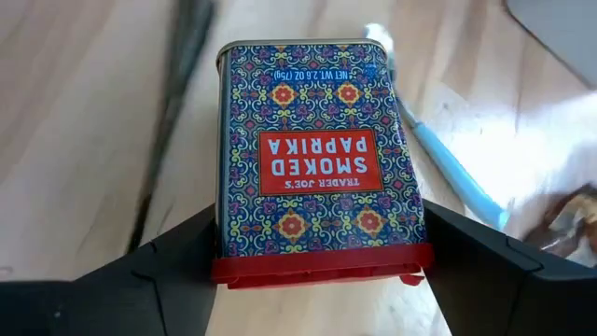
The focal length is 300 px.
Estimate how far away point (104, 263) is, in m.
0.12
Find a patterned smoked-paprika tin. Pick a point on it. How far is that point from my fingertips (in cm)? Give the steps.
Where the fingertips would meet: pixel (326, 217), depth ~ 10.9 cm
Patterned smoked-paprika tin: pixel (320, 219), depth ~ 8.5 cm
Ahead = object depth - fingertip depth = 8.5 - 10.9 = -2.4 cm
Right of the fingertips ~ -0.4 cm
Down from the fingertips ~ -0.3 cm
Total distance = sqrt(ahead**2 + right**2 + down**2) = sqrt((-2.4)**2 + (-0.4)**2 + (-0.3)**2) = 2.5 cm
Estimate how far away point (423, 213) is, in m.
0.09
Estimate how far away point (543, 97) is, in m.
0.27
